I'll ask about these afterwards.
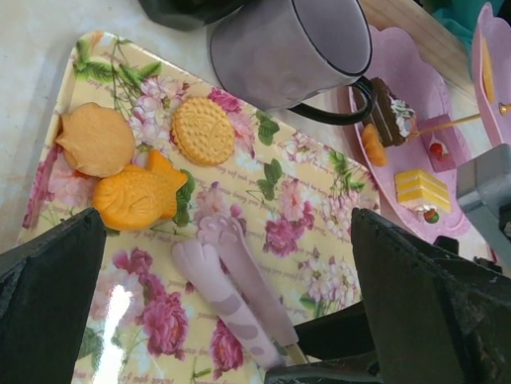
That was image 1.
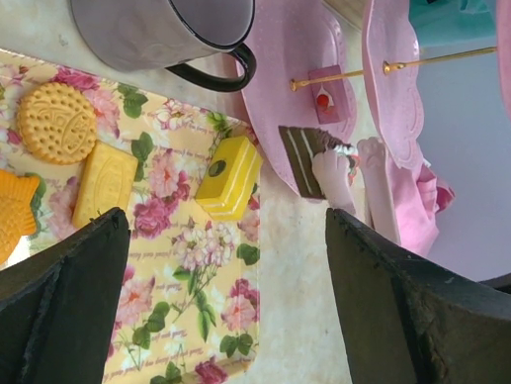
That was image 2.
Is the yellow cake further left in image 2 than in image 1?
Yes
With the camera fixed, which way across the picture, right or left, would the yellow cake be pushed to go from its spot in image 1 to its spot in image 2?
Left
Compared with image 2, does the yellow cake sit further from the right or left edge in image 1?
Left
